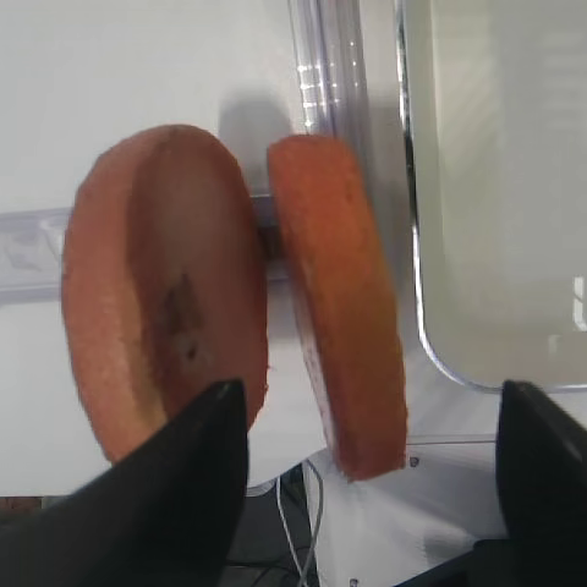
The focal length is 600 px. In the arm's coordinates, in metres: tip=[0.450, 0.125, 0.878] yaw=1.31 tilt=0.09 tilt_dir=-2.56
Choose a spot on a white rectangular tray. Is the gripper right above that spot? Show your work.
White rectangular tray: at (431, 306)
Where the gripper would land: (374, 386)
Offset right in the picture ≈ 0.016 m
Offset up in the picture ≈ -0.017 m (measured in the arm's xy plane; from this camera angle, the point appears above the landing spot)
Picture right, in the arm's axes = (cos(yaw), sin(yaw)) = (cos(1.31), sin(1.31)) = (0.258, 0.966)
Picture up, in the arm's axes = (-sin(yaw), cos(yaw)) = (-0.966, 0.258)
Move = offset right * picture right + offset up * picture up = 0.016 * (0.258, 0.966) + (-0.017) * (-0.966, 0.258) = (0.021, 0.011) m
New position = tip + move = (0.450, 0.125) + (0.021, 0.011) = (0.471, 0.136) m
Distance to move = sqrt(0.021^2 + 0.011^2) = 0.024 m
Lined up (within 0.02 m)? 0.024 >= 0.02, so no
